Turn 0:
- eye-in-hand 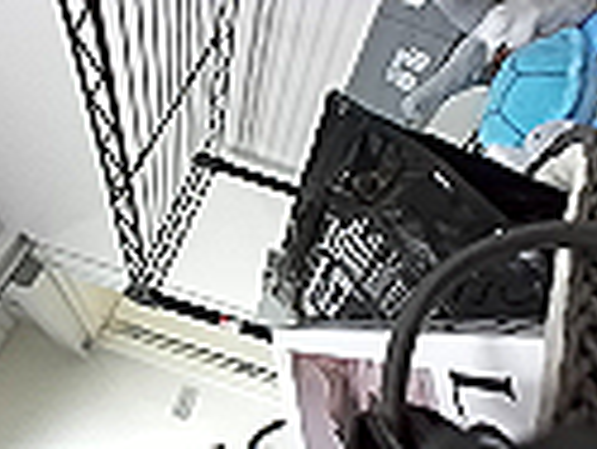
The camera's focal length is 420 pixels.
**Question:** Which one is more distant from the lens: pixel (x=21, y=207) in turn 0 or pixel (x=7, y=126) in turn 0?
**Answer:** Pixel (x=21, y=207) in turn 0.

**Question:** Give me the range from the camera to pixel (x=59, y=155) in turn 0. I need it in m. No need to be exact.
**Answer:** Approx. 1.1 m.

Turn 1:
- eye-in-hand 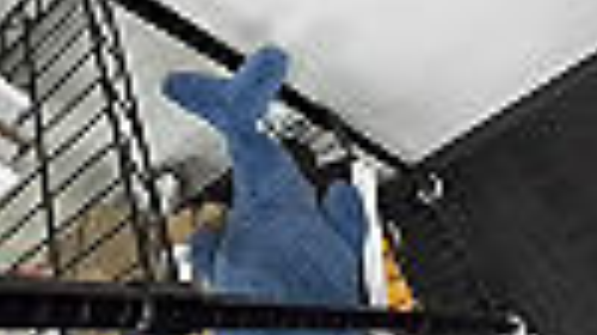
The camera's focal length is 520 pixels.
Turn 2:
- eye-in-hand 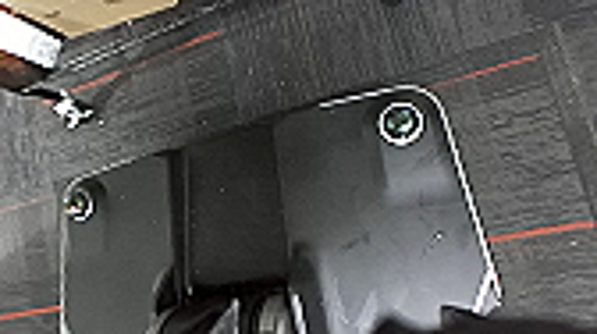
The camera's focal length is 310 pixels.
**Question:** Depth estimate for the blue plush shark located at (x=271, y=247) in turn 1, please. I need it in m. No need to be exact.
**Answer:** Approx. 0.6 m.

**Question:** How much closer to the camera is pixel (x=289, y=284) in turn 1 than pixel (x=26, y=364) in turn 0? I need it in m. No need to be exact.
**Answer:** 2.0 m.

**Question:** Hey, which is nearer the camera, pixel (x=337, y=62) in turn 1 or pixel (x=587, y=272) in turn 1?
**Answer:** Pixel (x=337, y=62) in turn 1.

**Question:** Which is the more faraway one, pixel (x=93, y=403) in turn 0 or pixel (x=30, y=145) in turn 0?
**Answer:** Pixel (x=93, y=403) in turn 0.

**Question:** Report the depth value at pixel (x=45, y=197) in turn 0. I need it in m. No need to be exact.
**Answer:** Approx. 1.3 m.

